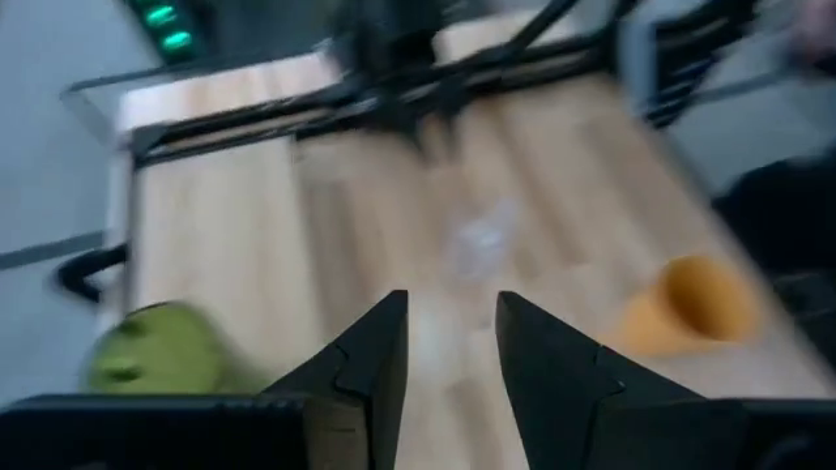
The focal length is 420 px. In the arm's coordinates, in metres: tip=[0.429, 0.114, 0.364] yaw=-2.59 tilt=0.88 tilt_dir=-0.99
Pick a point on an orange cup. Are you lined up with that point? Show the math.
Orange cup: pixel (692, 313)
Spot straight below the gripper: (449, 443)
Error right in the image: about 0.247 m
Error up in the image: about 0.108 m
Image right, in the arm's axes = (cos(yaw), sin(yaw)) = (cos(-2.59), sin(-2.59)) = (-0.852, -0.524)
Image up, in the arm's axes = (-sin(yaw), cos(yaw)) = (0.524, -0.852)
Move = error right * image right + error up * image up = 0.247 * (-0.852, -0.524) + 0.108 * (0.524, -0.852) = (-0.154, -0.221) m
New position = tip + move = (0.429, 0.114) + (-0.154, -0.221) = (0.275, -0.107) m
Length of the move = sqrt((-0.154)^2 + (-0.221)^2) = 0.269 m
Lined up (within 0.02 m)? 0.269 >= 0.02, so no
